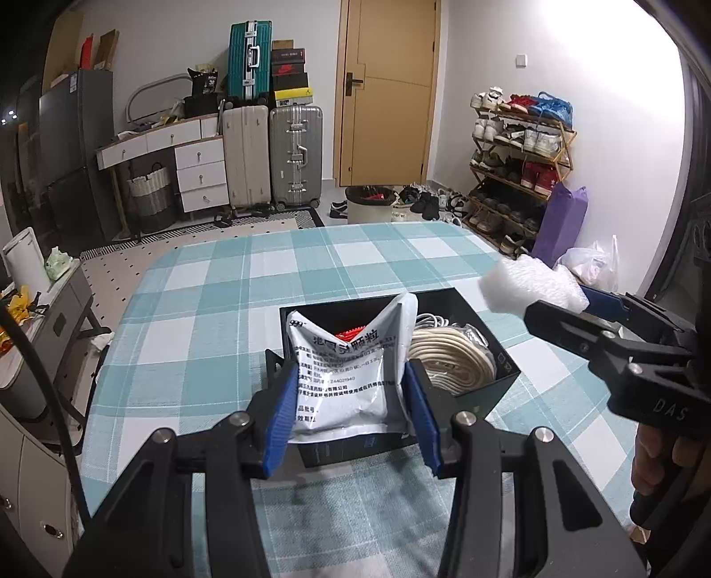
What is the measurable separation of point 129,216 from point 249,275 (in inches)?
78.35

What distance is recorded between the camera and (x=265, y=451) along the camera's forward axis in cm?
6.6

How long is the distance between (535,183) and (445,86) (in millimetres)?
1541

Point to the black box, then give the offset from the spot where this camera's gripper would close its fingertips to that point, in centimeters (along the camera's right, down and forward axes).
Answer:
[498, 356], offset (12.5, 1.8, 7.9)

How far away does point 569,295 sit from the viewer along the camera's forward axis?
0.440 feet

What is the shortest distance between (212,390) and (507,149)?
6.375ft

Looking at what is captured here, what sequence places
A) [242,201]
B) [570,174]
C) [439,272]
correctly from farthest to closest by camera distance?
[242,201] → [570,174] → [439,272]

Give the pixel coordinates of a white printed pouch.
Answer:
[345, 369]

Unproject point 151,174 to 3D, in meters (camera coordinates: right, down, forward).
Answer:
(-1.356, -0.809, 1.317)

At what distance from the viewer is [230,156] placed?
58.16 inches

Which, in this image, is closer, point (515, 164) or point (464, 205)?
point (515, 164)

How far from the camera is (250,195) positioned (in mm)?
1694

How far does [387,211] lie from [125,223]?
1938 mm

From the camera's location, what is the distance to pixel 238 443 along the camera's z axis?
6.4 centimetres

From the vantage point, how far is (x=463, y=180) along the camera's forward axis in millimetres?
2065

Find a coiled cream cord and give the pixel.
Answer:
(451,360)

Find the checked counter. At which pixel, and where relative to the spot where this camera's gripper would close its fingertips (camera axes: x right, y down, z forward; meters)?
[222,285], offset (-0.198, -0.051, 0.248)

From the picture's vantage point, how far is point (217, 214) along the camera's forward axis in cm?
168.6

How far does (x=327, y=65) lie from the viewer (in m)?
1.61

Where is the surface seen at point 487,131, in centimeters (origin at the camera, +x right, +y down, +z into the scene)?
(81.7, -100.4, 130.3)

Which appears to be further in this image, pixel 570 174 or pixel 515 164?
pixel 515 164
